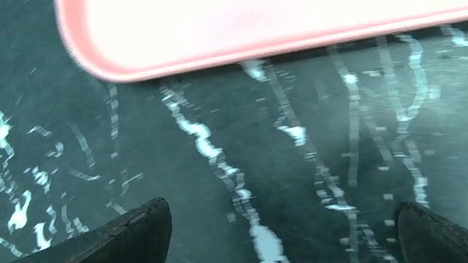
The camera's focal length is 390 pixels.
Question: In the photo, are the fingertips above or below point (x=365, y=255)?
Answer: Above.

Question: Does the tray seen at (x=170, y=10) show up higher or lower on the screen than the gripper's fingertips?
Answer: Higher.

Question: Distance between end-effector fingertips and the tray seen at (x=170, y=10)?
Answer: ~0.102 m.

